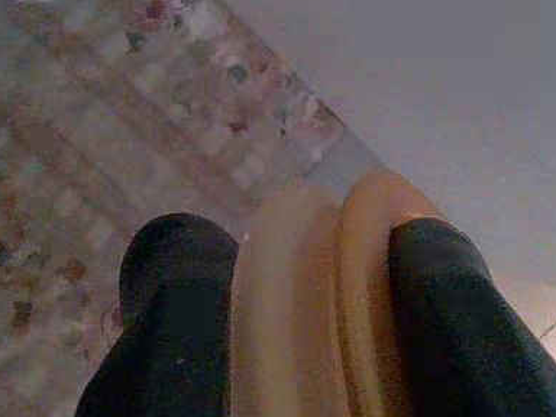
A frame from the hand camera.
Query: For the spot at pixel <235, 316> and the spot at pixel <165, 162>, whose distance to the camera is larger?
Result: spot at pixel <165, 162>
Query: Checking: how far is the spot at pixel <519, 15> from the spot at pixel <165, 162>? I need it in cm. Just the number.
Result: 45.7
Query: Which object lies further away from the lens, the spot at pixel <519, 15> or the spot at pixel <254, 326>?
Result: spot at pixel <519, 15>
Query: Work out whether the spot at pixel <220, 132> or the spot at pixel <233, 323> is the more distant one.
Result: spot at pixel <220, 132>
Query: distance from the spot at pixel <354, 375> to the spot at pixel <233, 323>? I need it in cm. Just the number.
Result: 1.5
Query: At what distance from the camera does the spot at pixel <354, 375> appear? I need it in cm. Just the number.
Result: 6.3
Query: Checking: how far is the spot at pixel <220, 132> from the spot at pixel <235, 316>? I need it in cm. Just the number.
Result: 59.4
